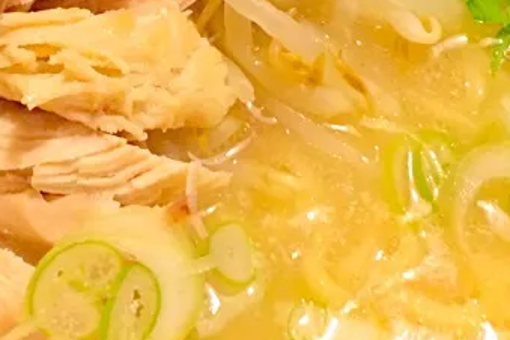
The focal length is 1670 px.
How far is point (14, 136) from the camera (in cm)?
21.6
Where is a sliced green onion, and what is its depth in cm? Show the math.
Position in the image: (74, 289)
Opposite edges: (47, 336), (103, 242)
Apparent size = √((103 - 47)² + (336 - 242)²) = 109 px
Physical size ≈ 1.3 cm
Distance = focal length · physical size / apparent size = 1670 · 1.3 / 109 = 19.9 cm
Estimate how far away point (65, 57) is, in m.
0.215
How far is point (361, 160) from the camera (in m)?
0.229
